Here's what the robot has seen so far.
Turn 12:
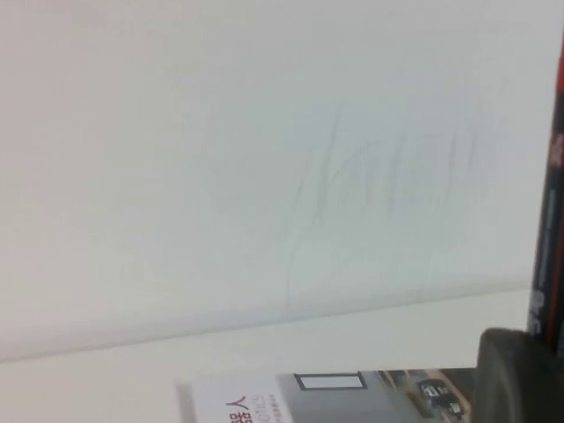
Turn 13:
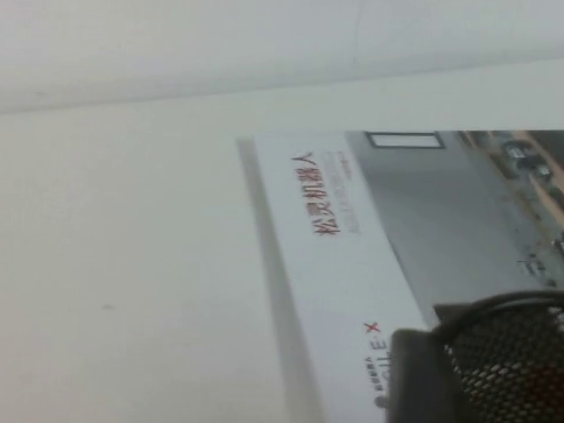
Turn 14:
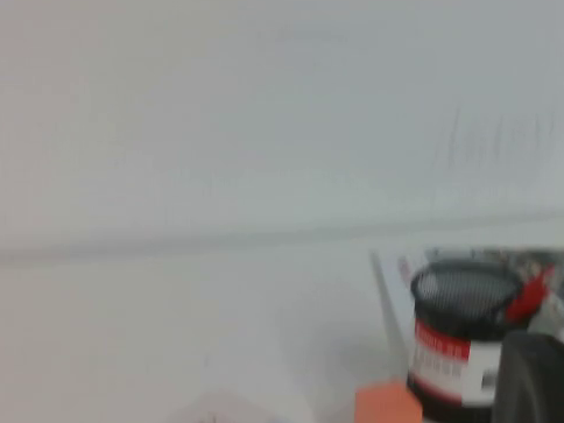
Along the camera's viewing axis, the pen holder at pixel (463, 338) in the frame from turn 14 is 44.3 cm out.
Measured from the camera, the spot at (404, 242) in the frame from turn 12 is 51.7 cm away.
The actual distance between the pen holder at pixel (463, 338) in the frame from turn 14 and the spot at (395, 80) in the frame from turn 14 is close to 36.7 cm.
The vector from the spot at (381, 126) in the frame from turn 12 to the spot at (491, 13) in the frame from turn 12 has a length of 10.1 cm.
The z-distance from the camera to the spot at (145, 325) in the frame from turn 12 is 45.5 cm.
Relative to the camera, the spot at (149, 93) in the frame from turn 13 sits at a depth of 40.6 cm.
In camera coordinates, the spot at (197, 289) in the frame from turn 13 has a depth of 28.7 cm.
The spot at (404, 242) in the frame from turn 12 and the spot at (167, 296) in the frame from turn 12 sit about 17.9 cm from each other.
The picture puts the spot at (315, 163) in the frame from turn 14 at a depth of 76.0 cm.
